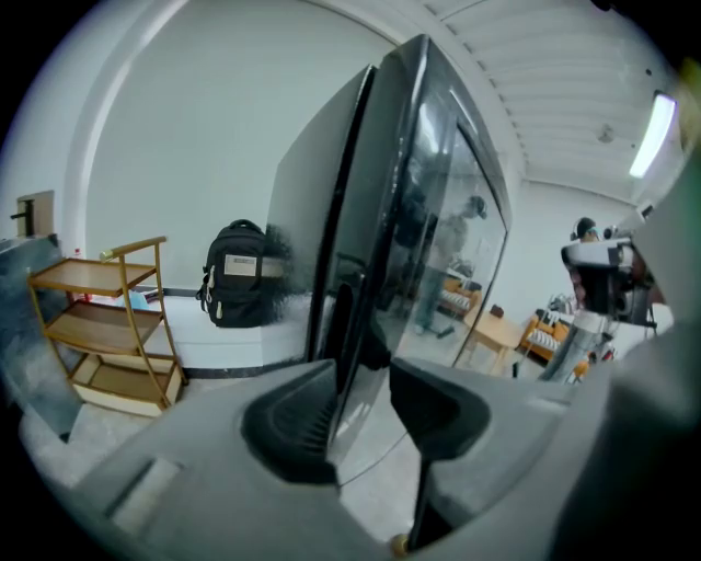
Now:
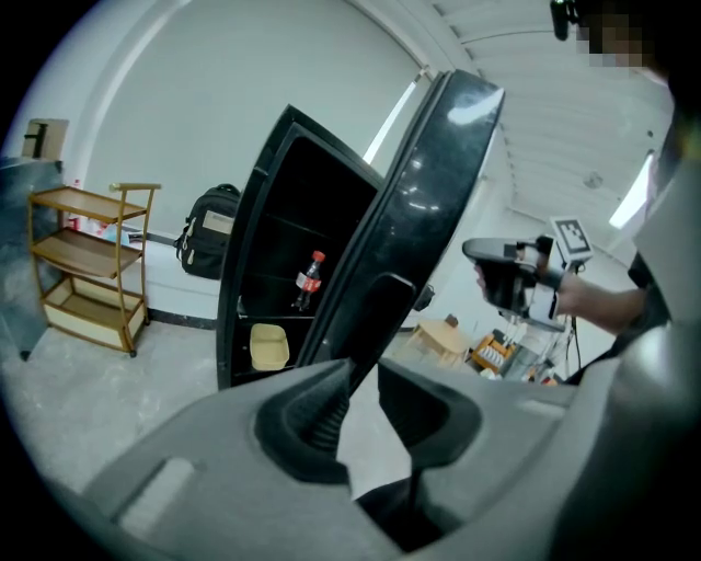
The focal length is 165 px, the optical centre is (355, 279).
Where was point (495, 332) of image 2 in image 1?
[538, 312]
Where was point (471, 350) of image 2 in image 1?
[522, 338]
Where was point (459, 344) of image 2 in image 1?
[510, 336]
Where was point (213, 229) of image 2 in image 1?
[237, 274]
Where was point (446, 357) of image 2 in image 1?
[503, 353]
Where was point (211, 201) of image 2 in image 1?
[228, 243]
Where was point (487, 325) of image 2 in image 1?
[531, 307]
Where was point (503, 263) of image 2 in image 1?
moved
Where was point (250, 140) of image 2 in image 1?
[254, 166]
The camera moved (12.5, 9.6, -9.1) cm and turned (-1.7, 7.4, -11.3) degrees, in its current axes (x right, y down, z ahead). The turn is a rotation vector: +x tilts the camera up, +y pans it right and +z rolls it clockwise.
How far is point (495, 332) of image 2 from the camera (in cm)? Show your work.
In image 1: (538, 312)
Lens distortion: too large to triangulate
Estimated depth ~ 206.3 cm
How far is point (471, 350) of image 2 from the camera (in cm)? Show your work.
In image 1: (522, 338)
Lens distortion: too large to triangulate
Estimated depth ~ 207.6 cm
